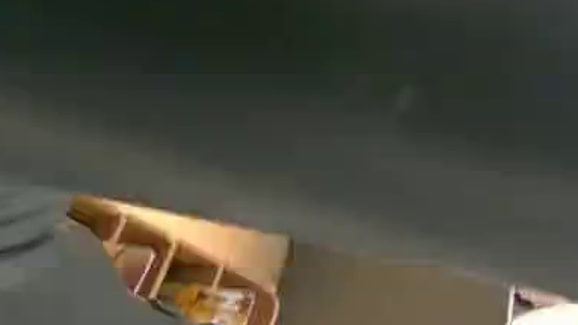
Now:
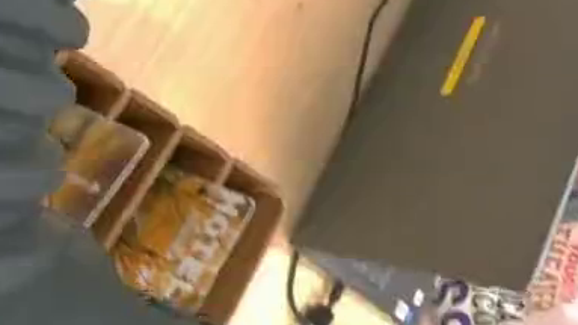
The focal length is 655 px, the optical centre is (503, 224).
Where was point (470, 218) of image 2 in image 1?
[438, 285]
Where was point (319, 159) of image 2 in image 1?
[275, 273]
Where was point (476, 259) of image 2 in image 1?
[453, 318]
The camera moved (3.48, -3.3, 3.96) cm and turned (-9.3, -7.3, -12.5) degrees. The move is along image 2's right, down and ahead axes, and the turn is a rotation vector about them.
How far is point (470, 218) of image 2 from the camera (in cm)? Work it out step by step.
Same point in image 1: (438, 285)
Lens distortion: small
Corrected for the turn = (438, 285) rotated by (9.3, 7.3, 12.5) degrees = (521, 173)
Shift in x = 521 - 470 = 51 px
Pixels from centre = 521 - 503 = 18 px
Depth = (focal length · move right - pixels from centre · move ahead) / shift = (655 · 3.48 - 18 · 3.96) / 51 = (2279.4 - 71.28) / 51 = 2208.12 / 51 = 43.3 cm
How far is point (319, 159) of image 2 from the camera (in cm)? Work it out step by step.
Same point in image 1: (275, 273)
Lens distortion: small
Corrected for the turn = (275, 273) rotated by (9.3, 7.3, 12.5) degrees = (370, 127)
Shift in x = 370 - 319 = 51 px
Pixels from centre = 370 - 503 = -133 px
Depth = (focal length · move right - pixels from centre · move ahead) / shift = (655 · 3.48 - (-133) · 3.96) / 51 = (2279.4 - (-526.68)) / 51 = 2806.08 / 51 = 55.0 cm
